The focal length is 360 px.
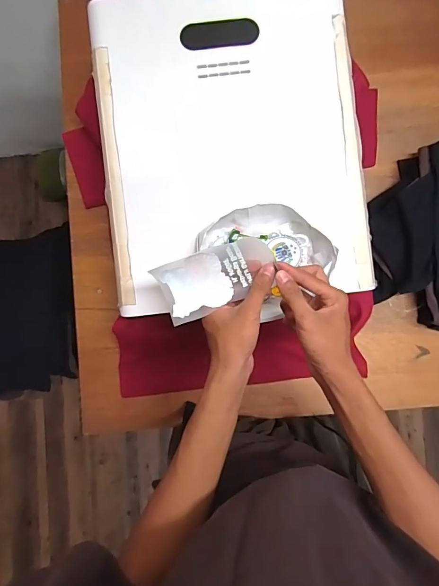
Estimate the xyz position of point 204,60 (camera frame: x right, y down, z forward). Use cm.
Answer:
(-2.4, -36.4, 56.4)

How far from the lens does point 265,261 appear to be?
16.66 inches

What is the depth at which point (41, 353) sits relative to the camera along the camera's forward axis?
1069 millimetres

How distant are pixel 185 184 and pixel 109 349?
0.360 meters

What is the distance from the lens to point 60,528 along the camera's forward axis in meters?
1.461

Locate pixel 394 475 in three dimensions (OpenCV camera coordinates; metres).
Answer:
(0.177, 0.183, 0.364)

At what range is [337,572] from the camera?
27.7 centimetres

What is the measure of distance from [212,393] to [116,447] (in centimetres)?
126.9

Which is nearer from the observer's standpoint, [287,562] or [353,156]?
[287,562]

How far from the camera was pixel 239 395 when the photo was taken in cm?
41.1

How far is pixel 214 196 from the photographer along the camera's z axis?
1.923 feet

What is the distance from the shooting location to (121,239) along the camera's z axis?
0.561 metres

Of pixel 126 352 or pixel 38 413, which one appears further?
pixel 38 413

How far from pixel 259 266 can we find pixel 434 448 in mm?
1517

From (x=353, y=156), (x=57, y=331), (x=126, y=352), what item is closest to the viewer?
(x=353, y=156)

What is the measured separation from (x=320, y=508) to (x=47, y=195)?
5.181 feet

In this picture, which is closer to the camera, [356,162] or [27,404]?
[356,162]

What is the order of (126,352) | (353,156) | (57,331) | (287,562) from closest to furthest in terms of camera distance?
1. (287,562)
2. (353,156)
3. (126,352)
4. (57,331)

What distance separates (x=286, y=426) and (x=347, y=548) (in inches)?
13.58

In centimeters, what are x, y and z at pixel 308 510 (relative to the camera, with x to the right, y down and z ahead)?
(8.5, 20.7, 34.4)

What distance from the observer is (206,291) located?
42.9 centimetres

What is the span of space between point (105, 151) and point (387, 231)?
52.7 cm

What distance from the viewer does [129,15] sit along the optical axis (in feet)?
1.841
